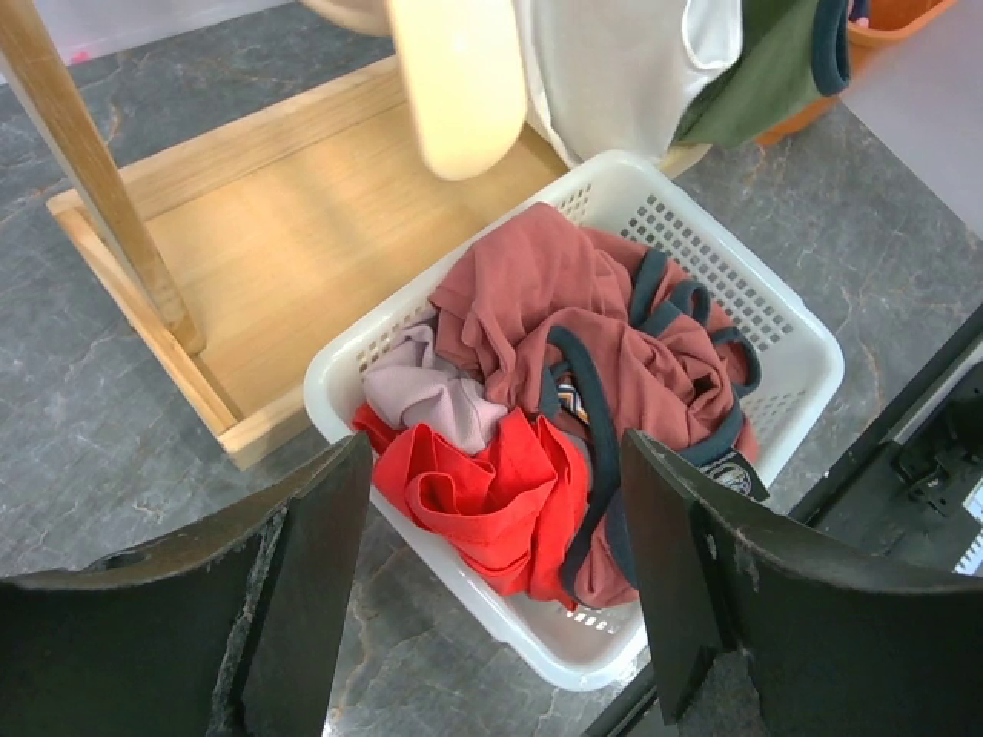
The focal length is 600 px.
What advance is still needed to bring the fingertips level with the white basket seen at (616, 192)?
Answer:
That'd be 366 mm.
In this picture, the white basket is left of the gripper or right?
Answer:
Right, no doubt.
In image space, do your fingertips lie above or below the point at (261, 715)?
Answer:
The fingertips appear above the point at (261, 715) in the 2D image.
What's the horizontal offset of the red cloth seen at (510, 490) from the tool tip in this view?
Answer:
8 mm to the right to line up with the red cloth seen at (510, 490).
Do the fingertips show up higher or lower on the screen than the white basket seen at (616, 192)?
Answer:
The fingertips are lower in the frame.
